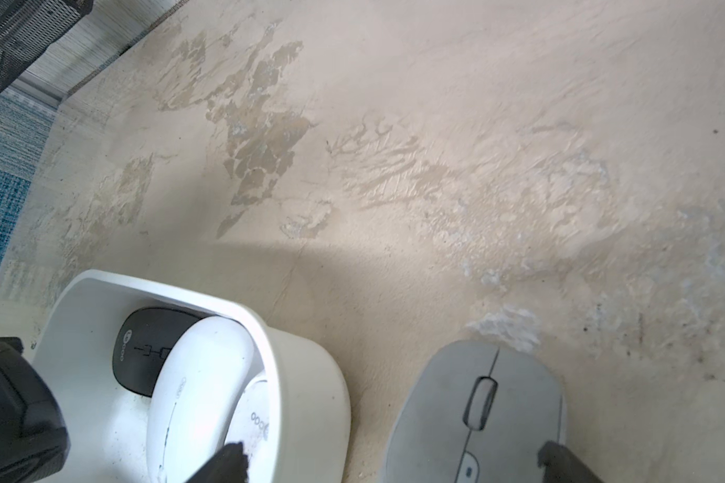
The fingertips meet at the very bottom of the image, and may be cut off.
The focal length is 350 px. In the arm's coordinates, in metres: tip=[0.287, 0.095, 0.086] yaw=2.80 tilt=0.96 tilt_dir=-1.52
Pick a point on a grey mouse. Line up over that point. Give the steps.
Grey mouse: at (472, 446)
Where the gripper would land: (445, 457)
Offset right in the image ≈ 0.009 m
Offset up in the image ≈ 0.003 m
Image right, in the arm's axes = (cos(yaw), sin(yaw)) = (cos(2.80), sin(2.80)) = (-0.942, 0.335)
Image up, in the arm's axes = (-sin(yaw), cos(yaw)) = (-0.335, -0.942)
Move = offset right × image right + offset up × image up = 0.009 × (-0.942, 0.335) + 0.003 × (-0.335, -0.942) = (-0.009, 0.000) m
Target = tip + move = (0.287, 0.095) + (-0.009, 0.000) = (0.278, 0.095) m
Length of the move = √((-0.009)² + 0.000²) = 0.009 m
Already lined up (within 0.02 m)? 0.009 < 0.02, so yes
